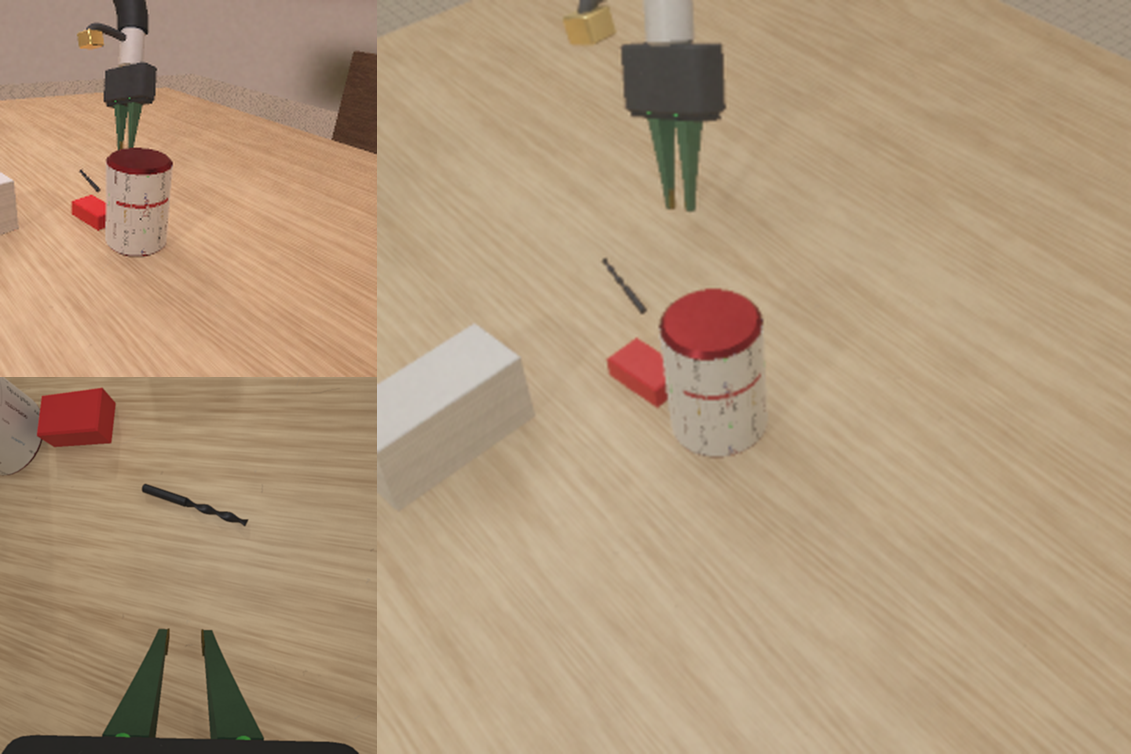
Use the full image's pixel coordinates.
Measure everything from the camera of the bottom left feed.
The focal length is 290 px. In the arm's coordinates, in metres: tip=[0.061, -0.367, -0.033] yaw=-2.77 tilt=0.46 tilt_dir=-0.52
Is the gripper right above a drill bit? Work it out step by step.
Drill bit: at (190, 503)
Where the gripper would land: (198, 627)
Gap right in the image ≈ -0.006 m
Gap up in the image ≈ 0.085 m
Image right, in the arm's axes = (cos(yaw), sin(yaw)) = (cos(-2.77), sin(-2.77)) = (-0.932, -0.363)
Image up, in the arm's axes = (-sin(yaw), cos(yaw)) = (0.363, -0.932)
Move = gap right × image right + gap up × image up = -0.006 × (-0.932, -0.363) + 0.085 × (0.363, -0.932) = (0.036, -0.077) m
New position = tip + move = (0.061, -0.367) + (0.036, -0.077) = (0.097, -0.444) m
Length of the move = √(0.036² + (-0.077)²) = 0.085 m
Lined up (within 0.02 m)? 0.085 ≥ 0.02, so no
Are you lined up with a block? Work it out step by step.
Block: at (77, 418)
Where the gripper would land: (198, 627)
Gap right in the image ≈ -0.090 m
Gap up in the image ≈ 0.151 m
Image right, in the arm's axes = (cos(yaw), sin(yaw)) = (cos(-2.77), sin(-2.77)) = (-0.932, -0.363)
Image up, in the arm's axes = (-sin(yaw), cos(yaw)) = (0.363, -0.932)
Move = gap right × image right + gap up × image up = -0.090 × (-0.932, -0.363) + 0.151 × (0.363, -0.932) = (0.139, -0.108) m
New position = tip + move = (0.061, -0.367) + (0.139, -0.108) = (0.200, -0.475) m
Length of the move = √(0.139² + (-0.108)²) = 0.176 m
Lined up (within 0.02 m)? 0.176 ≥ 0.02, so no
